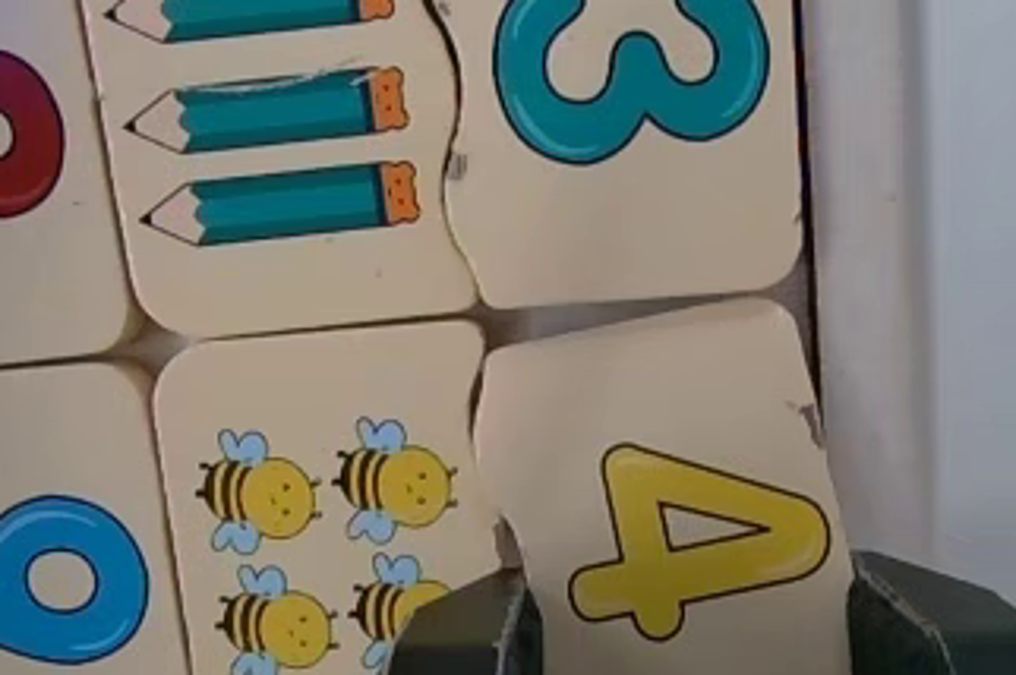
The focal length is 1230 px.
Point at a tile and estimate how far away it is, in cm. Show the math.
Pixel: (276, 80)
Opposite edges: (106, 116), (453, 72)
Apparent span = √((453 - 106)² + (116 - 72)²) = 350 px
Actual span ≈ 2.9 cm
Depth = focal length × actual span / apparent span = 1230 × 2.9 / 350 = 10.2 cm
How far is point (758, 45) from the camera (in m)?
0.103
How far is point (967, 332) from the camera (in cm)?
11.3
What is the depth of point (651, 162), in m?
0.104
